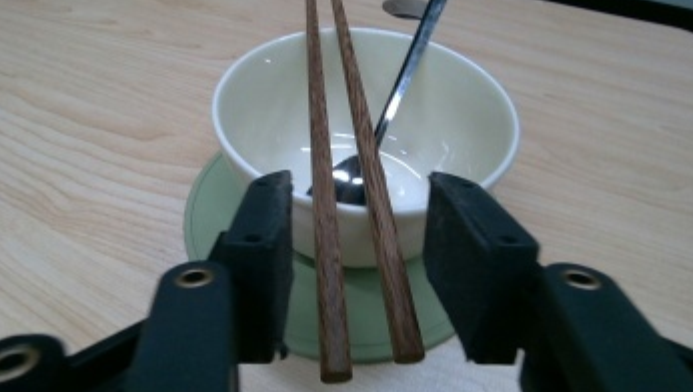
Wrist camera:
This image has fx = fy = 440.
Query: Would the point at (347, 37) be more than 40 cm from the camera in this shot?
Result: no
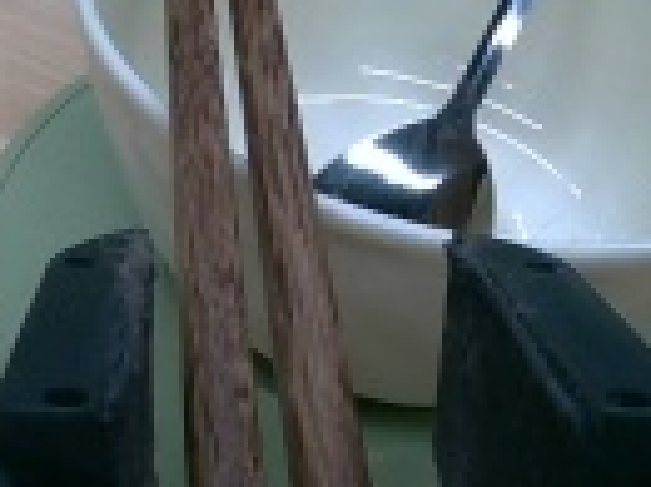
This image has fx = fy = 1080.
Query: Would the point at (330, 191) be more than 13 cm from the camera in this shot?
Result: yes
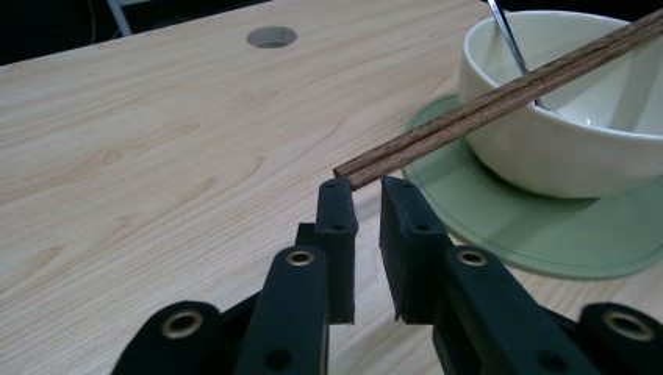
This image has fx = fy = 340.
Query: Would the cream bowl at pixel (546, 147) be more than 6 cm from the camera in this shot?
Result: yes
